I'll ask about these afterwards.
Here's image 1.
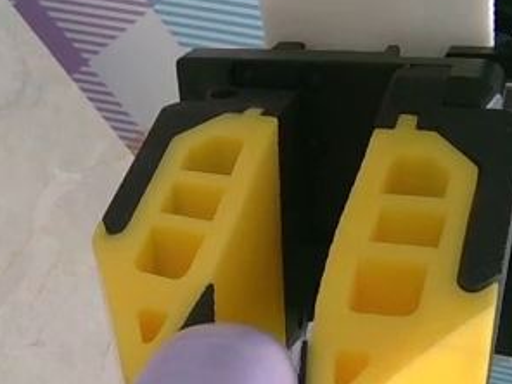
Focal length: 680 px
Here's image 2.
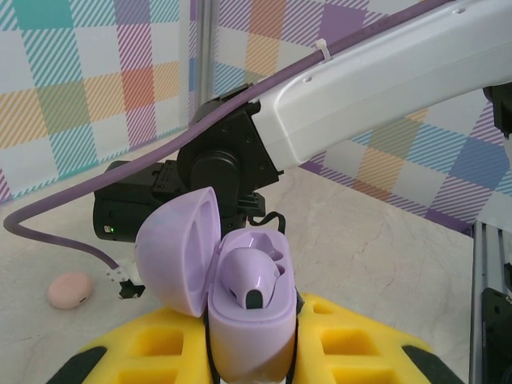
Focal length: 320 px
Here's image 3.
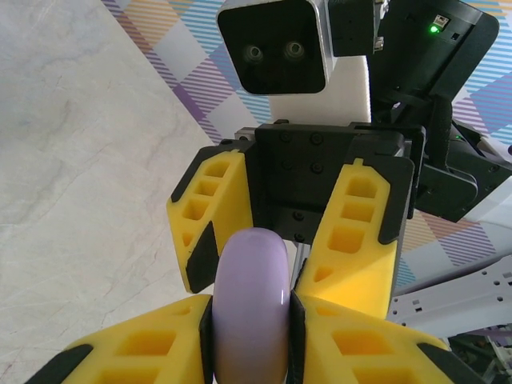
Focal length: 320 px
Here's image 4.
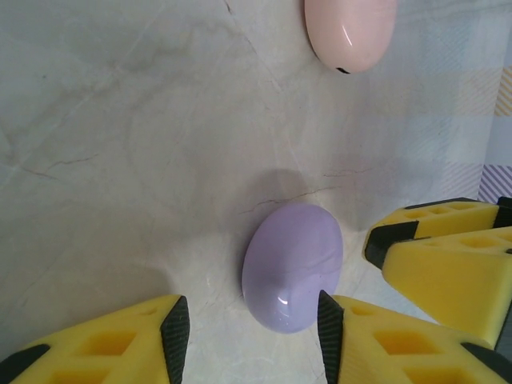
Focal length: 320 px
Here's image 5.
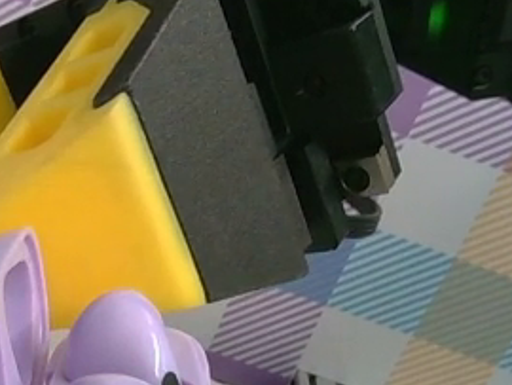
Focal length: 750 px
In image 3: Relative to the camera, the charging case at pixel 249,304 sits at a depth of 0.07 m.
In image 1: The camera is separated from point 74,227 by 0.50 m.
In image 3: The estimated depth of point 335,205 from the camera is 0.11 m.
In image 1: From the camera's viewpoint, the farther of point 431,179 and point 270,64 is point 270,64.
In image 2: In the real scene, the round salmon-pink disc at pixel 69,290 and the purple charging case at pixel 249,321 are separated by 0.41 m, point to point.
